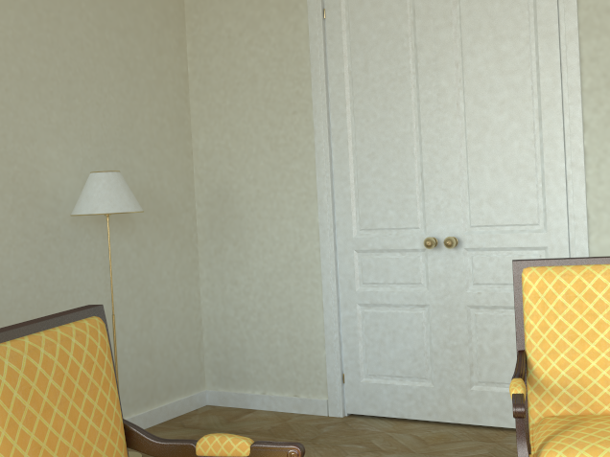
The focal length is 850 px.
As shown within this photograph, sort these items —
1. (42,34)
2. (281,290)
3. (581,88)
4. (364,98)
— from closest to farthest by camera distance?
(581,88), (42,34), (364,98), (281,290)

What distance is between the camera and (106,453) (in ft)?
7.33

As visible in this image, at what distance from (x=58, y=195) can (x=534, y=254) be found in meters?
2.62

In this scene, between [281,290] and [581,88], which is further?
[281,290]

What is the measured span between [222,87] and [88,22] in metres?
0.98

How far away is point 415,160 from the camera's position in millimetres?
4903

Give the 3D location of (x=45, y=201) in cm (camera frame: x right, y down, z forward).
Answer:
(-140, -15, 464)

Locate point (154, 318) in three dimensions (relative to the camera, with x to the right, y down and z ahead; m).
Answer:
(-0.94, 0.56, 5.36)

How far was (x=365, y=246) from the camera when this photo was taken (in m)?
5.10

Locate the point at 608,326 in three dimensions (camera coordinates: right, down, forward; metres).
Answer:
(1.06, 0.34, 2.95)

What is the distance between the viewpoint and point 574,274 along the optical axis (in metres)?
3.00

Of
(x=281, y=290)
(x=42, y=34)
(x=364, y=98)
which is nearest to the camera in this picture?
(x=42, y=34)

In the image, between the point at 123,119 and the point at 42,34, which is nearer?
the point at 42,34

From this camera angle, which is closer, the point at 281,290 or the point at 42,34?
the point at 42,34

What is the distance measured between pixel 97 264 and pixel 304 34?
1.86 meters

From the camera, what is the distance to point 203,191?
18.7 ft

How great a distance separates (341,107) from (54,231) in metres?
1.81

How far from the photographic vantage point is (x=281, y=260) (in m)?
5.40

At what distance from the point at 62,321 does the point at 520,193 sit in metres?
3.01

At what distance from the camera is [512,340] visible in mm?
4665

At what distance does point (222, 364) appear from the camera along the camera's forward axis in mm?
5700

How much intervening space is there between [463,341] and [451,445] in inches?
23.9

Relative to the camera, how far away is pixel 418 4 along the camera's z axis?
483cm
